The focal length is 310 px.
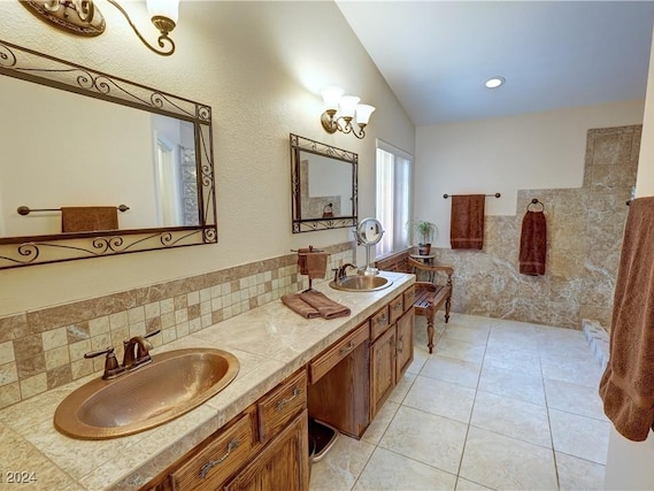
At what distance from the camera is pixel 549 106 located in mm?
3242

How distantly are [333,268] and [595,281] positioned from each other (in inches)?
117

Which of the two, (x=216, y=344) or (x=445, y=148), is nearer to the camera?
(x=216, y=344)

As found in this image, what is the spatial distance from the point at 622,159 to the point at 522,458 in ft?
10.2

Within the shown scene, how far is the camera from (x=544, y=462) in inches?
67.4

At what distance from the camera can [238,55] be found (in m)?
1.61

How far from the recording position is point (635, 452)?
43.9 inches

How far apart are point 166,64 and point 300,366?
4.33ft

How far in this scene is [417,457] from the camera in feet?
5.86

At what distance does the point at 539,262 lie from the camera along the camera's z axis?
346cm

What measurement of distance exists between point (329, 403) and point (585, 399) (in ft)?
6.29

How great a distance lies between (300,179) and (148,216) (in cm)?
102

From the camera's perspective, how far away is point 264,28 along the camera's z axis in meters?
1.76

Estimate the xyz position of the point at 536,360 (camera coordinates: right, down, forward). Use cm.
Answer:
(194, 106, 283)

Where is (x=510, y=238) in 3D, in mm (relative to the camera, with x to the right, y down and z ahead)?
(2189, -82, 3654)

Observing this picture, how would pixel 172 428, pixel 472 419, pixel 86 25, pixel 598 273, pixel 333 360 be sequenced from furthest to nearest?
1. pixel 598 273
2. pixel 472 419
3. pixel 333 360
4. pixel 86 25
5. pixel 172 428

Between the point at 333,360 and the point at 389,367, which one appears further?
the point at 389,367

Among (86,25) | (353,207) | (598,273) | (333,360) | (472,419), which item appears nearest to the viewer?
(86,25)

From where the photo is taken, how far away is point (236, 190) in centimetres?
163

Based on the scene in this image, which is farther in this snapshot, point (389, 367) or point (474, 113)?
point (474, 113)

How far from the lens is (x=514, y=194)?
3.60m

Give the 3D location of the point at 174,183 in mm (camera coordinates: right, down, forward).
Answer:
(-633, -258, 1335)

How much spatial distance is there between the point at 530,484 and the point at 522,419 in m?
0.56
